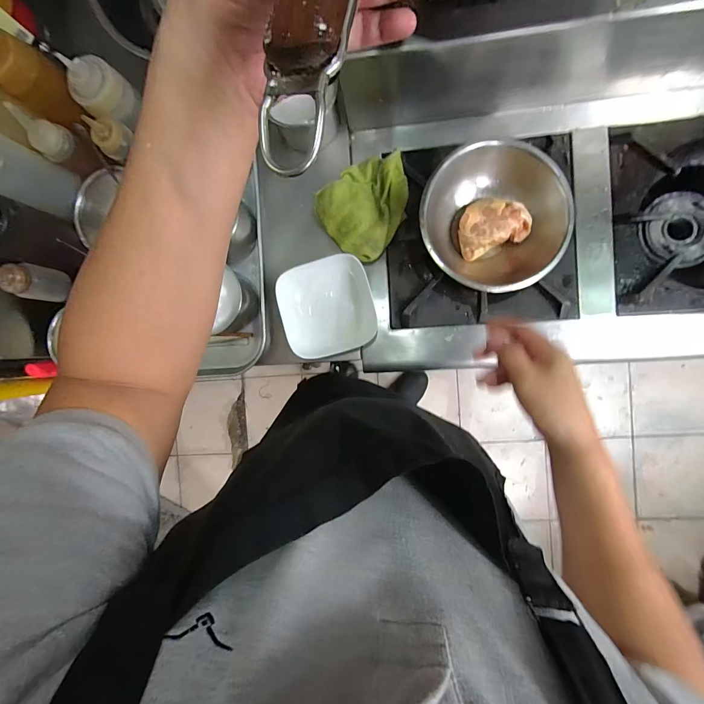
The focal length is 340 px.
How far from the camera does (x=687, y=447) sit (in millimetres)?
1215

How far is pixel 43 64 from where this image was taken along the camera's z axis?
1.401 feet

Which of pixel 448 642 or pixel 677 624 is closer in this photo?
pixel 448 642

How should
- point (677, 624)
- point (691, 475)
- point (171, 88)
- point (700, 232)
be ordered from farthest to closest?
point (691, 475), point (700, 232), point (677, 624), point (171, 88)

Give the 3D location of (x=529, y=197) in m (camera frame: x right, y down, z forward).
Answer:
(0.268, -0.233, 0.510)

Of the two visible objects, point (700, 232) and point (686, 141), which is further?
point (700, 232)

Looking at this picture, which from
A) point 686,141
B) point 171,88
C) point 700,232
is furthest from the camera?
point 700,232

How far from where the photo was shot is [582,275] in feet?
1.767

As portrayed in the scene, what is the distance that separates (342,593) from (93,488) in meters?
0.136

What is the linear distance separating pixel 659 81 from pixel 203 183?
70.9 cm

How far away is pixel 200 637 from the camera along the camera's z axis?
0.139 m

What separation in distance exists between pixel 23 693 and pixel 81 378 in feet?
0.516

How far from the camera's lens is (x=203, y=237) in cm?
21.9

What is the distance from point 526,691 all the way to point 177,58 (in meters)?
0.345

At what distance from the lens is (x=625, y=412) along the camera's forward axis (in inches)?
48.48

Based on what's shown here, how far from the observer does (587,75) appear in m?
0.539

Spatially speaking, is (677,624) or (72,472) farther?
(677,624)

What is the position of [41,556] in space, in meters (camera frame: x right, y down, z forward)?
(-0.132, 0.087, 0.144)

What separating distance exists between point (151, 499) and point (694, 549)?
1839 mm

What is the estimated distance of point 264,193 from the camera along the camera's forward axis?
0.578 metres

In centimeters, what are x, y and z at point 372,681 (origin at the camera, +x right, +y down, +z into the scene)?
(0.8, 13.1, 13.4)

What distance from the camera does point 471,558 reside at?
0.213 meters

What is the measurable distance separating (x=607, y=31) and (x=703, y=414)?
131.4 centimetres
